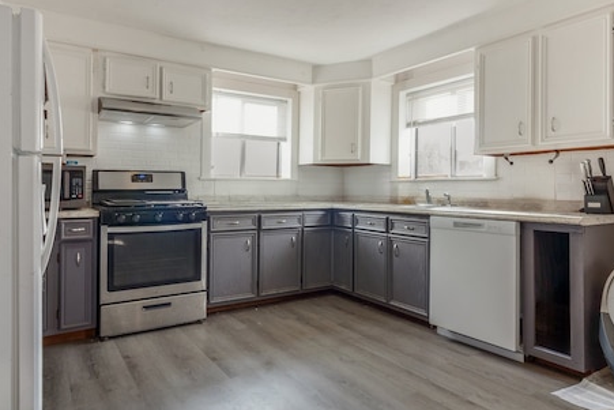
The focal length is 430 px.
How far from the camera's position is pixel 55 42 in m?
3.29

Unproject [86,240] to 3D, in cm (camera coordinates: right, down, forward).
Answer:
(-160, 25, 305)

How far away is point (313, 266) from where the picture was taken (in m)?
4.22

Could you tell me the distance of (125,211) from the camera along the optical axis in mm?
3145

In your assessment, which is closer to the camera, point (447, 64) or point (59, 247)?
point (59, 247)

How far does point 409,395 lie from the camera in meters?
2.29

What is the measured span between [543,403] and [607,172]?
63.6 inches

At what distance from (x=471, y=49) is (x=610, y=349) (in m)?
2.37

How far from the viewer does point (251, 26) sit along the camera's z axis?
11.7ft

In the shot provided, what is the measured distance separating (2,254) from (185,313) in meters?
2.16

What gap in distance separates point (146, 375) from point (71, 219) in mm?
1256

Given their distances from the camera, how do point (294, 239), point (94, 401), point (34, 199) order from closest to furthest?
1. point (34, 199)
2. point (94, 401)
3. point (294, 239)

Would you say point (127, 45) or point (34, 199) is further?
point (127, 45)

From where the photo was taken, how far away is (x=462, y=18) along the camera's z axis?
11.1ft

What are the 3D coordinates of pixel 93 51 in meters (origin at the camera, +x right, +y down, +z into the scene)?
(-1.80, -1.29, 3.48)

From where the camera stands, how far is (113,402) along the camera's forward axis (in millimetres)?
2167

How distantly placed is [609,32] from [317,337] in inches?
108

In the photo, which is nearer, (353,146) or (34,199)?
(34,199)

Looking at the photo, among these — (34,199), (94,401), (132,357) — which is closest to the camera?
(34,199)

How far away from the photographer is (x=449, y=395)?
230cm

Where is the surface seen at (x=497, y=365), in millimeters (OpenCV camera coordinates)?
(1187, 999, 2736)

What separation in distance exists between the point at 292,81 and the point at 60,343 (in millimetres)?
3241

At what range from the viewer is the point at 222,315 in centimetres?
368
